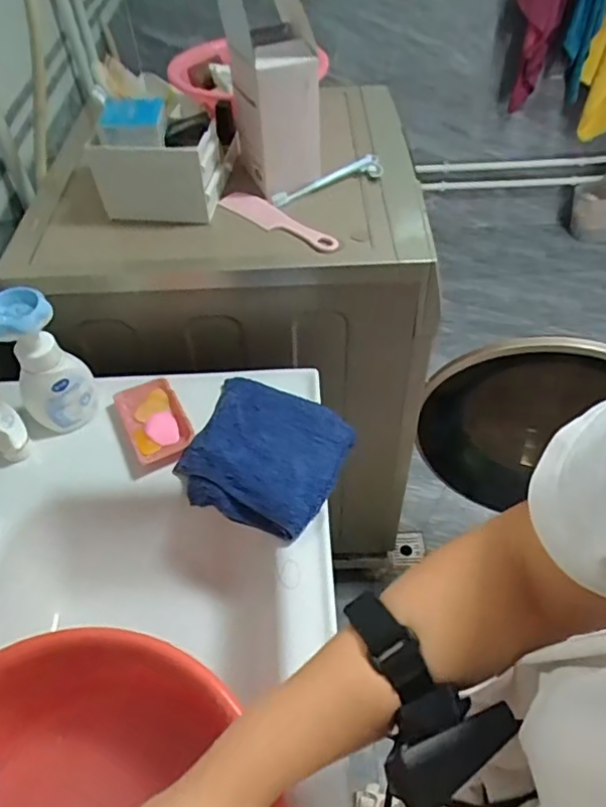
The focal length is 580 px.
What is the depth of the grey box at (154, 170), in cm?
82.7
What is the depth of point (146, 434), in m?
0.73
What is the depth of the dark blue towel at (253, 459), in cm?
72.2
